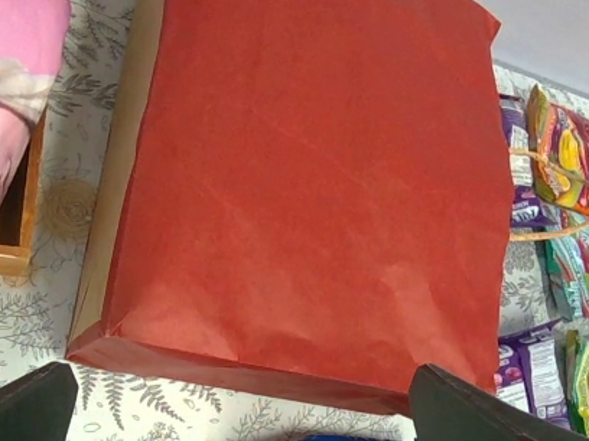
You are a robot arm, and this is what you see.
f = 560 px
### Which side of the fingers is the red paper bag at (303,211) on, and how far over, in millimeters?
right 31

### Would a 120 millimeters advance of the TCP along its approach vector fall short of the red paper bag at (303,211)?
Yep.

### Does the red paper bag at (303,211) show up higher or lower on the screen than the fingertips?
Higher.

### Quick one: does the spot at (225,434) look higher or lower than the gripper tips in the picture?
Lower.

